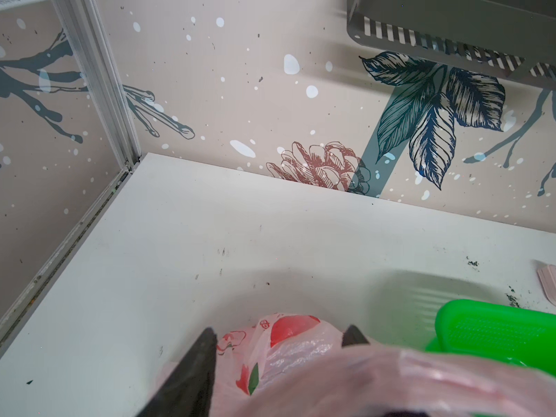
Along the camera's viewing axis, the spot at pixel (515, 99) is 43.4 cm out.
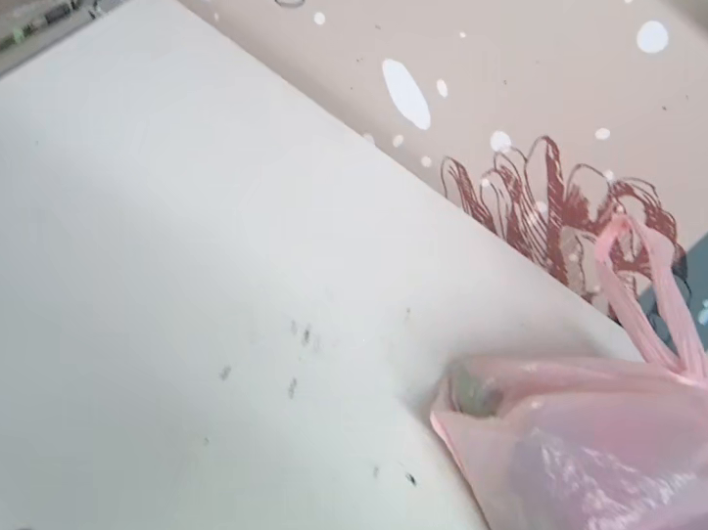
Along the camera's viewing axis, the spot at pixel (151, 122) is 44.4 cm out.
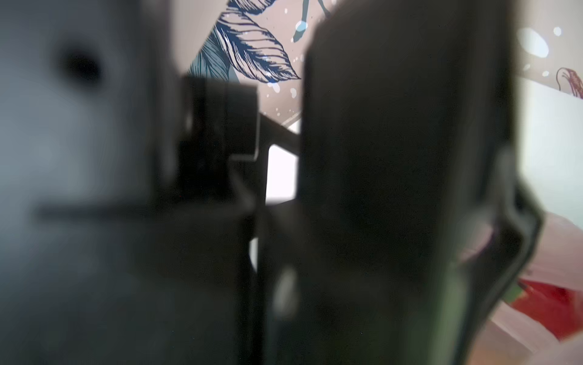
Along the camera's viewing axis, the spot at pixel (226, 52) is 38.9 cm out.
